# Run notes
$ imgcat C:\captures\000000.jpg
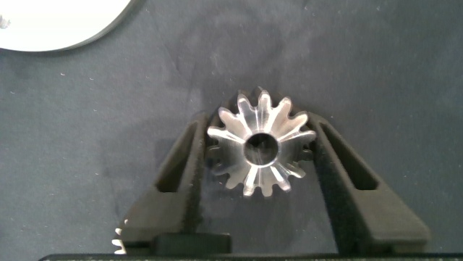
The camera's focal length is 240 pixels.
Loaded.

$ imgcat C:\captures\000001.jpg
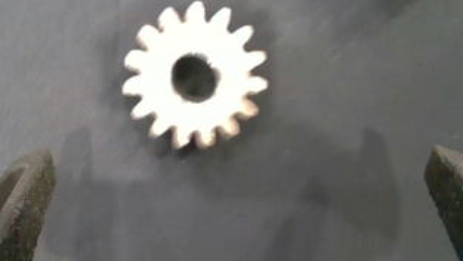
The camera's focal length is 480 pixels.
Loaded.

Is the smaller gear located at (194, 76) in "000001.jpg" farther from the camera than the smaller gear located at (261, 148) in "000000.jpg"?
Yes
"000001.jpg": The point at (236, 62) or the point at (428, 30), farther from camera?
The point at (428, 30)
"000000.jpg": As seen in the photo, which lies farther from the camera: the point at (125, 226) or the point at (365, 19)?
The point at (365, 19)
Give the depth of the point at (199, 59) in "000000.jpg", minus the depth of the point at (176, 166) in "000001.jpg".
-5.1 centimeters
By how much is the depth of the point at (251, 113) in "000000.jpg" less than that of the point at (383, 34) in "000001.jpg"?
6.4 centimeters
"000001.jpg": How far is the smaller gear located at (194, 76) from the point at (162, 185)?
~4.2 centimeters
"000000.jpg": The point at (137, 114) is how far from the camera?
~13.1 centimeters
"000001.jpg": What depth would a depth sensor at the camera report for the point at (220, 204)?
~17.6 centimeters
